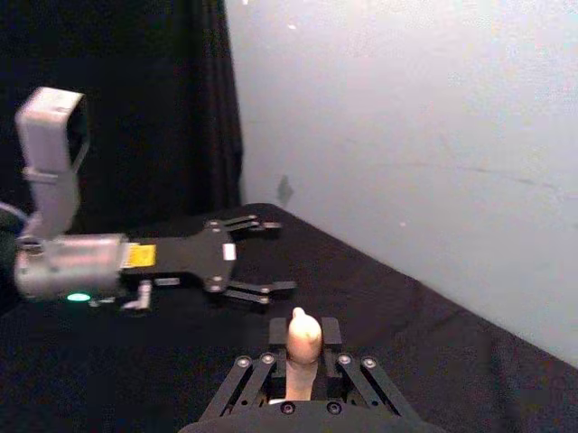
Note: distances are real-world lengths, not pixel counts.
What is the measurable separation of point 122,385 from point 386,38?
1.690ft

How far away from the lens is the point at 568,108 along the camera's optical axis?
1.054 ft

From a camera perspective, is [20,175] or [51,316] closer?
[51,316]

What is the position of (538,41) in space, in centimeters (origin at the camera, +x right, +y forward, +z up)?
(23.5, 32.9, 16.4)

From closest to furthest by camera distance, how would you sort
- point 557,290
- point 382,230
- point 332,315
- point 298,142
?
1. point 557,290
2. point 332,315
3. point 382,230
4. point 298,142

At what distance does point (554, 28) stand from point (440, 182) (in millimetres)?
190

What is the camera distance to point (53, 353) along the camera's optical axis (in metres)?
0.391

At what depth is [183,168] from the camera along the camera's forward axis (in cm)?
93.1

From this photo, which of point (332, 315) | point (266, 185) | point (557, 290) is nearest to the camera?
point (557, 290)

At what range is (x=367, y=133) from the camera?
0.540 metres

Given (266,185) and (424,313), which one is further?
(266,185)

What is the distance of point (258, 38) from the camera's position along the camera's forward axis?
74.0cm

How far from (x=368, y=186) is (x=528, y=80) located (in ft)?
0.846

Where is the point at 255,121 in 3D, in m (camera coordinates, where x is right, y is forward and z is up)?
(-0.075, 0.837, 0.225)

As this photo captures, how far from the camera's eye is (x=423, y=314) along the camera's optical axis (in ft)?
1.442

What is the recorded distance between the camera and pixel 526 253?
380 millimetres

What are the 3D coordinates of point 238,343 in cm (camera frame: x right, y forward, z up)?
(-5.5, 40.4, -14.4)

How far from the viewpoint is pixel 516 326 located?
0.408 m

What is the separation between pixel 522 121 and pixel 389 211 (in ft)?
0.713

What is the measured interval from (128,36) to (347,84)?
0.531 m

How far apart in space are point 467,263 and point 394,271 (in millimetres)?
117

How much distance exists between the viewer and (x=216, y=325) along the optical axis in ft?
1.430

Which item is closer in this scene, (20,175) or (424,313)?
(424,313)
